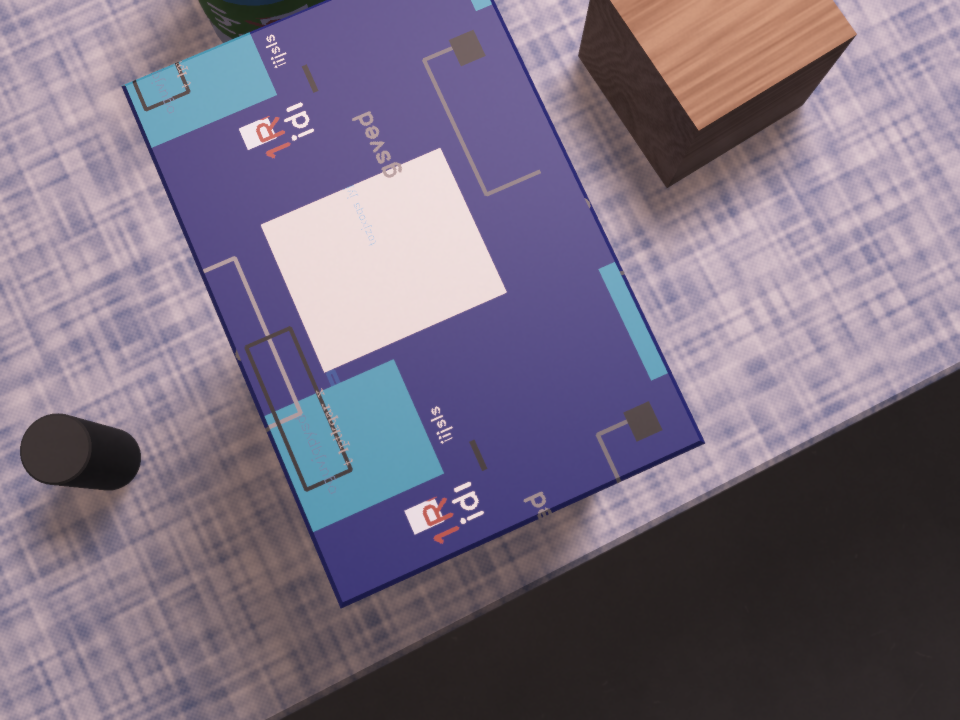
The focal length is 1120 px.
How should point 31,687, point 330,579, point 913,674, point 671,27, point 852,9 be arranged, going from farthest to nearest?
point 913,674 → point 852,9 → point 31,687 → point 671,27 → point 330,579

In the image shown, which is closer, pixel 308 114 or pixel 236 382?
pixel 308 114

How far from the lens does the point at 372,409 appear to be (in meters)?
0.177

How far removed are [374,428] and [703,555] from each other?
35.55 inches

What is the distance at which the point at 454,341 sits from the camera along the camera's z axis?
0.179 m

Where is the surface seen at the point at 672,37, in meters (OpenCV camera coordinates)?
(0.052, -0.086, 0.299)

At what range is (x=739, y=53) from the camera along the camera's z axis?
11.76 inches

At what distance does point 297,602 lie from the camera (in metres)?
0.327

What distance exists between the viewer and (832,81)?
351 millimetres

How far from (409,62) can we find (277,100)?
23mm

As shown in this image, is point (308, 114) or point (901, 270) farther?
point (901, 270)

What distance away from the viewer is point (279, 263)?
181 millimetres

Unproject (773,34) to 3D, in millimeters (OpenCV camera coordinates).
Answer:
(79, -87, 300)

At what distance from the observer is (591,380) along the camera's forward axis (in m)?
0.178

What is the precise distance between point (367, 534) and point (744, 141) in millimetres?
222

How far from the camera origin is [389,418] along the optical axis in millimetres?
177

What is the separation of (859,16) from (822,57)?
0.217ft
